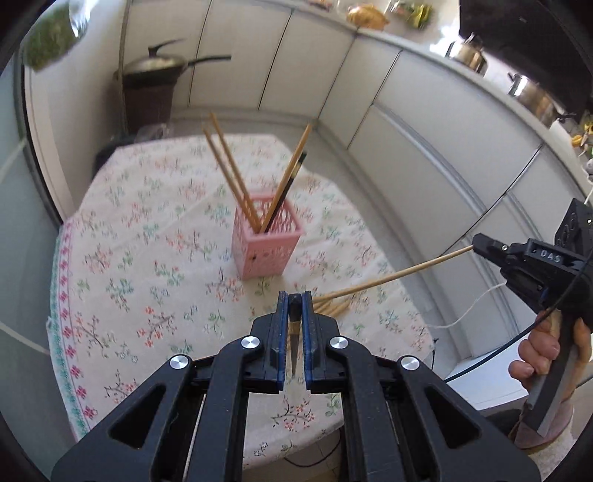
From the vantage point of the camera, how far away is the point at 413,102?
72.4cm

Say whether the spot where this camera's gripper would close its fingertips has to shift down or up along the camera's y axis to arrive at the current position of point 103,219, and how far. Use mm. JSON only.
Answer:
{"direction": "up", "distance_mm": 76}

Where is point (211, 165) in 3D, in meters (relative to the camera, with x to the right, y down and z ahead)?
(-0.186, -0.166, 0.453)

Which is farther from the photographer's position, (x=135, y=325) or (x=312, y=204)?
(x=312, y=204)

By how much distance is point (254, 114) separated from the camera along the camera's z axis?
1183mm

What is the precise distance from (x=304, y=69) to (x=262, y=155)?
2.971ft

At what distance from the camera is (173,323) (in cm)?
25.6

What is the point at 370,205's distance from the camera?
106.2cm

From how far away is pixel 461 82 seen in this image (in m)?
0.502

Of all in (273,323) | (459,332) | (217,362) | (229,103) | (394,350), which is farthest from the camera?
(229,103)

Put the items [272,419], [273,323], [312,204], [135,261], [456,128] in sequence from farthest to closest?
1. [456,128]
2. [312,204]
3. [135,261]
4. [272,419]
5. [273,323]

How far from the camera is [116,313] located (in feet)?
0.749

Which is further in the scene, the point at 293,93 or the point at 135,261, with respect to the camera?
the point at 293,93

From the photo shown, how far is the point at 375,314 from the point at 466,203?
574mm

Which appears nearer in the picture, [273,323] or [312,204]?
[273,323]

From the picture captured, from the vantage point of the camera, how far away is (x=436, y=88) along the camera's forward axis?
1.992 ft

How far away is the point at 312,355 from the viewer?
0.244 feet

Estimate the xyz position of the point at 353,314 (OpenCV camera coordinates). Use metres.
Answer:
(0.094, 0.119, 0.356)

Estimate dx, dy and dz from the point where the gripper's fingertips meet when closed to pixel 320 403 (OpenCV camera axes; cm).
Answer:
(3.1, 18.2, 12.0)

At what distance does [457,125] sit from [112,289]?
3.355 ft

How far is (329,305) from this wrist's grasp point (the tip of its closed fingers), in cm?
23.6

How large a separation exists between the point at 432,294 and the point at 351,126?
91.8 centimetres

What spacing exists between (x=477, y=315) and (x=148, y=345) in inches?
35.92

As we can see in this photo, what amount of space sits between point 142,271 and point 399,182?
94.7cm

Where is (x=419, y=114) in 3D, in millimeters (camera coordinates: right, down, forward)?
(492, -514, 717)

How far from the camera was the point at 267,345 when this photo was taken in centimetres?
8.1

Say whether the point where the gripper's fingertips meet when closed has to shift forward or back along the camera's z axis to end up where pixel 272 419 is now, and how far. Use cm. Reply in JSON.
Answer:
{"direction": "forward", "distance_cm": 9.2}
